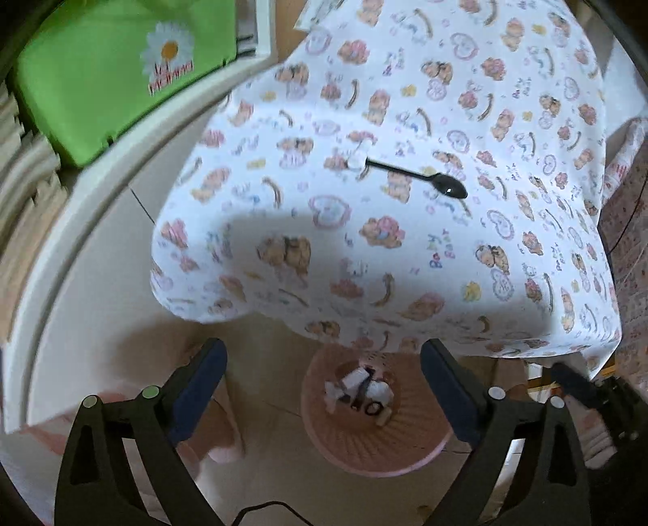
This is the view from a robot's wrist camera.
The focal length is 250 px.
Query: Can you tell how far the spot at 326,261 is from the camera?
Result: Approximately 0.164 meters.
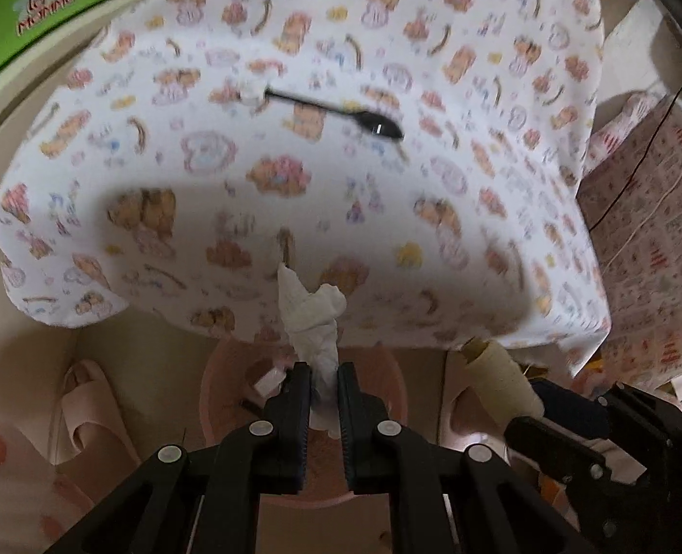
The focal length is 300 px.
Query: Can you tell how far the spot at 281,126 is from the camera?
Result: Approximately 0.166 meters.
